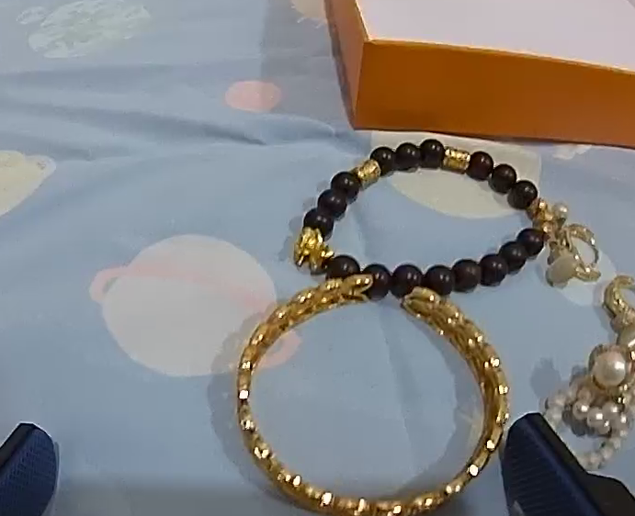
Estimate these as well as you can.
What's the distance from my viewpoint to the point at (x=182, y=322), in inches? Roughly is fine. 5 inches
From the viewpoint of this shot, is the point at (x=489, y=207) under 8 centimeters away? no
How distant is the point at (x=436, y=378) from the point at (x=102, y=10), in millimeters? 205 millimeters
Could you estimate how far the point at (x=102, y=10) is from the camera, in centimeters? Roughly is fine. 22 centimeters
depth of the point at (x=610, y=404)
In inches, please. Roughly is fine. 5 inches
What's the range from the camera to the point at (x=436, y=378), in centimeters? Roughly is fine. 13 centimeters
